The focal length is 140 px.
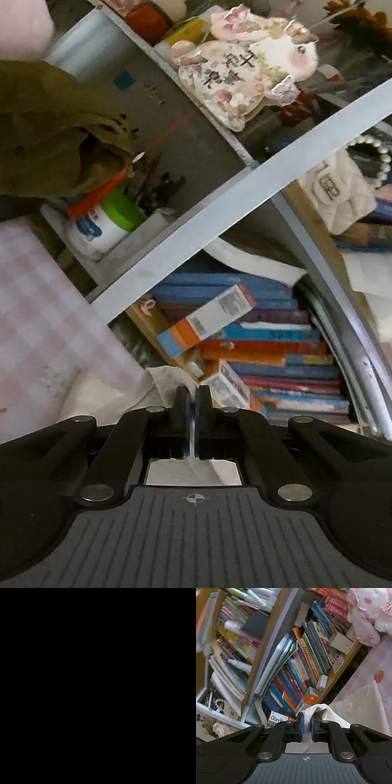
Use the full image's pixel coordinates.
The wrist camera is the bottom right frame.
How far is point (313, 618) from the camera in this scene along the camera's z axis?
47.4 centimetres

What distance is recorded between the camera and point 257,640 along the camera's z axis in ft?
1.465

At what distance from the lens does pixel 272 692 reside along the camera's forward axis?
0.629 m

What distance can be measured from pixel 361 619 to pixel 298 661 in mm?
300

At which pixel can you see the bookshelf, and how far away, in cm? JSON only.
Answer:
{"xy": [277, 651], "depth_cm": 42.0}

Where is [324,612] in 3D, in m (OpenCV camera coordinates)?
(0.102, -0.252, 0.420)

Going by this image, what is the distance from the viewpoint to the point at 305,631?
475 millimetres

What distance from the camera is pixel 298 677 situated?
0.575 m

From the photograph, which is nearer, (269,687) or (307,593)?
(307,593)

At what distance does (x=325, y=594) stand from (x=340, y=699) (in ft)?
1.219

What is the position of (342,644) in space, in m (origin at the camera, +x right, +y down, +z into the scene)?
(0.164, -0.142, 0.434)

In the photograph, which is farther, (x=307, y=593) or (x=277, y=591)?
(x=307, y=593)

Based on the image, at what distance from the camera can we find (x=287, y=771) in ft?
0.157

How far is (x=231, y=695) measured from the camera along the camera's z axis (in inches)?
19.45

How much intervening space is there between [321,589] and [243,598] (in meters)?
0.254

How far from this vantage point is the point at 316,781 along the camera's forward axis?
0.041 m

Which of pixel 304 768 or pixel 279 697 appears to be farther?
pixel 279 697

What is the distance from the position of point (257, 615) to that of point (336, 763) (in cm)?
42.9
